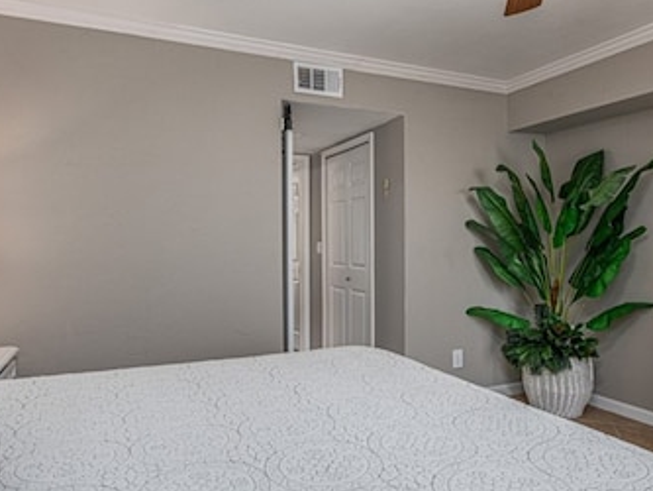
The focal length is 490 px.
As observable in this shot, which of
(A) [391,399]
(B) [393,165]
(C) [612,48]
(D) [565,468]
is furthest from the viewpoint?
(B) [393,165]

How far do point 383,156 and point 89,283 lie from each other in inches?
85.6

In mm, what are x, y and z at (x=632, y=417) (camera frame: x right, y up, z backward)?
(2003, -1128, -3230)

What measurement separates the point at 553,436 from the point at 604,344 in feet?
8.76

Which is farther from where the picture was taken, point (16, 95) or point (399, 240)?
point (399, 240)

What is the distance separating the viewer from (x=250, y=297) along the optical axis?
113 inches

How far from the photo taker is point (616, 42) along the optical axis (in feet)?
9.41

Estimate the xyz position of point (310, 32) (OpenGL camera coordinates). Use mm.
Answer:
(-92, 1197, -2768)

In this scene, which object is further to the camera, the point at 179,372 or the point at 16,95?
the point at 16,95

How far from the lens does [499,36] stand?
112 inches

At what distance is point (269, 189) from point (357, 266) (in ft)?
4.44

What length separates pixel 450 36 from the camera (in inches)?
112

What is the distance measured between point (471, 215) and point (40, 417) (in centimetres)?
299

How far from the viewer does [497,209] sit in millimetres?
3323

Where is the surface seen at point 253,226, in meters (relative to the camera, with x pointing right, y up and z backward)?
(-0.43, 0.11, -2.89)

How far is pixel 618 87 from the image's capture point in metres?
2.91

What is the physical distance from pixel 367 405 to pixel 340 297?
2.98m

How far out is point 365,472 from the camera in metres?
0.99

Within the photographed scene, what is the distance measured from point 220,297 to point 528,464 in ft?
6.81

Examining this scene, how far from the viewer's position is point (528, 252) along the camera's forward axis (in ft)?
11.1

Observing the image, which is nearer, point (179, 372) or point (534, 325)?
point (179, 372)

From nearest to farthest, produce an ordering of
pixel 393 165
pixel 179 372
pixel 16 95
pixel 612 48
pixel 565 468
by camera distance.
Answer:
pixel 565 468 → pixel 179 372 → pixel 16 95 → pixel 612 48 → pixel 393 165

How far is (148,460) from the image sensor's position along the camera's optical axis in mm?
1044
